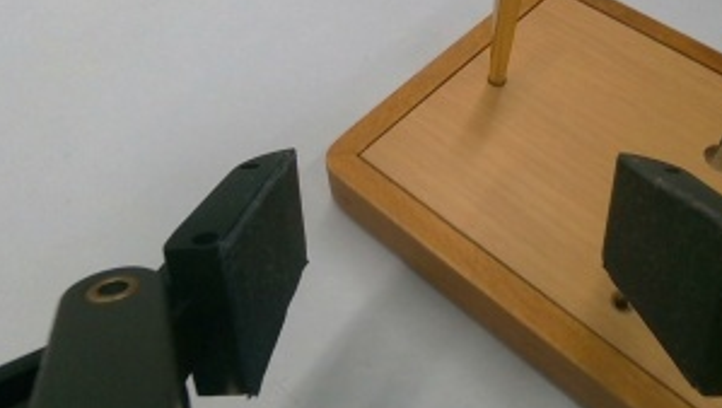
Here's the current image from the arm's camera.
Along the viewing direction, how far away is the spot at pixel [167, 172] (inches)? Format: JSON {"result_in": 6.9}
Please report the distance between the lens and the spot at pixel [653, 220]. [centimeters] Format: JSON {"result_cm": 8.6}
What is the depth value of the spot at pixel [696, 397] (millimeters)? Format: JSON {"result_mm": 106}
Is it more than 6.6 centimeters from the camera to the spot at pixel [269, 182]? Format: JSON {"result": true}
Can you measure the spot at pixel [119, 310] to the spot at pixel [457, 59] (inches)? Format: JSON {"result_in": 5.1}
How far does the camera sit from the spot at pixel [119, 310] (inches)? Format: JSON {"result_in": 2.7}
